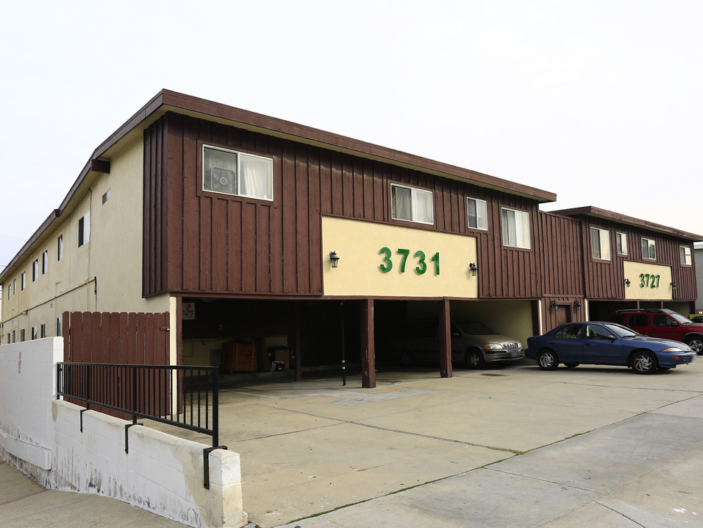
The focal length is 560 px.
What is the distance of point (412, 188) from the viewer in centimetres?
1548

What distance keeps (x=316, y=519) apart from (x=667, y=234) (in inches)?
1142

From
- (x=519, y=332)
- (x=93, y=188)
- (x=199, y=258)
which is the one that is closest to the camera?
(x=199, y=258)

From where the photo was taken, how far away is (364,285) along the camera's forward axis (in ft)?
45.7

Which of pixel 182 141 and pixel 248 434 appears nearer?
pixel 248 434

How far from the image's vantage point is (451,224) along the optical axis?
16.5 meters

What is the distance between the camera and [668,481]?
5.59 metres

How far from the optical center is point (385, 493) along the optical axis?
17.7ft

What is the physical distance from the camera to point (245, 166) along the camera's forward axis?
39.1ft

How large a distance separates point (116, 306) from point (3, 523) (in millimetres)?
7187

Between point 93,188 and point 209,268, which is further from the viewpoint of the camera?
point 93,188

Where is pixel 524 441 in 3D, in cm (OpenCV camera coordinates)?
(232, 237, 749)

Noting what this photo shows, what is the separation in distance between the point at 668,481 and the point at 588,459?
97 centimetres

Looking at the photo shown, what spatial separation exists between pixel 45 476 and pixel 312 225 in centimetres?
707

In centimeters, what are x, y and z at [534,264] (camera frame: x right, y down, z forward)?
(639, 2, 1948)

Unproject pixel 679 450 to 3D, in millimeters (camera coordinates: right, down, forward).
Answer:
(3989, 2265, 6804)

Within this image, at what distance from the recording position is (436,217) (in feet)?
52.5

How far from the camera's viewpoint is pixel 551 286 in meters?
20.2

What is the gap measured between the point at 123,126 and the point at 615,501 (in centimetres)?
1122

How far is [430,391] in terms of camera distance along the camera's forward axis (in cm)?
1304

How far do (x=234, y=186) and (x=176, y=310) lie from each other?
9.48ft

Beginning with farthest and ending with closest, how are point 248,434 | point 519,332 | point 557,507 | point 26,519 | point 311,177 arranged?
point 519,332 > point 311,177 > point 248,434 > point 26,519 > point 557,507

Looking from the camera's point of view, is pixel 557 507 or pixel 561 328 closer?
pixel 557 507
